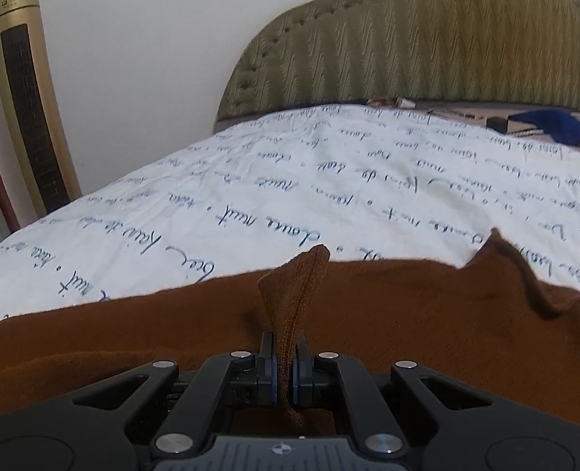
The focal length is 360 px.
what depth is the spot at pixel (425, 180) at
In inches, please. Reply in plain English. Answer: That's 13.9 inches.
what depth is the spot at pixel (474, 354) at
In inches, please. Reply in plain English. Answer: That's 6.8 inches.
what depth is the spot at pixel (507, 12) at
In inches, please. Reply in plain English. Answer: That's 35.1 inches.
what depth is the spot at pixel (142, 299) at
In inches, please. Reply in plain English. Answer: That's 8.9 inches.
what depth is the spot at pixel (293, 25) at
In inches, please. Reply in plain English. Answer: That's 32.6 inches.
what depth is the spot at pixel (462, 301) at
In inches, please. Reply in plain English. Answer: That's 8.1 inches.
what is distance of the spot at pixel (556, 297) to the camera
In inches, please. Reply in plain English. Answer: Looks like 7.7 inches.
